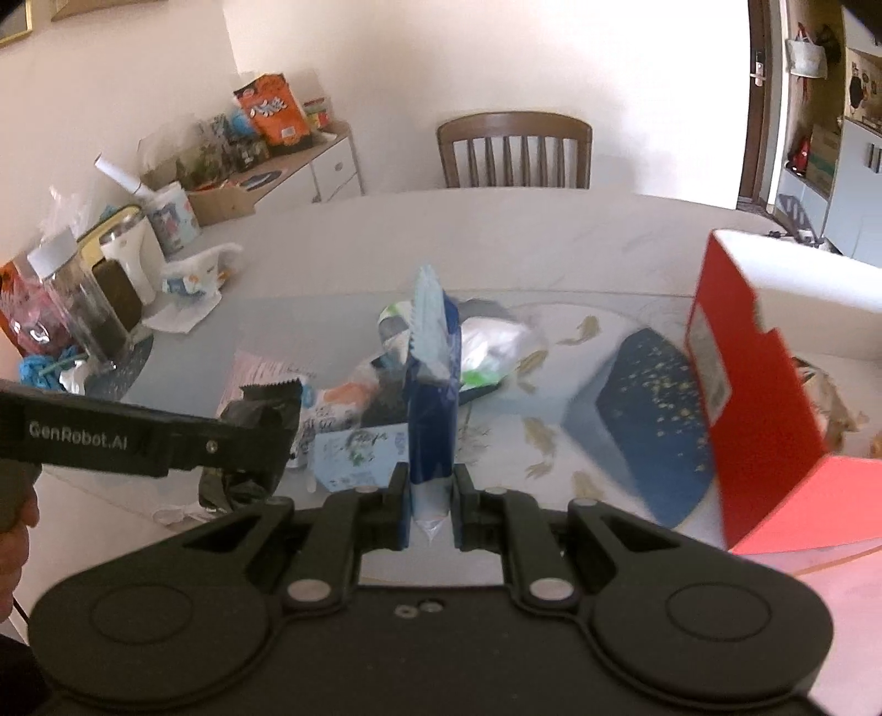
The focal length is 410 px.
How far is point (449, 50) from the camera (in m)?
0.914
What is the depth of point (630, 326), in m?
0.345
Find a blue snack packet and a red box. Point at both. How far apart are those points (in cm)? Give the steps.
Blue snack packet: at (436, 339), depth ≈ 9.5 cm
Red box: at (773, 302), depth ≈ 26.4 cm
Difference across the image ≈ 30.4 cm
Depth difference = 26.4 − 9.5 = 16.9 cm
Distance = √(difference across the image² + depth difference²) = √(30.4² + 16.9²) = 34.8 cm
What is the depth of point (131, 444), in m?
0.097
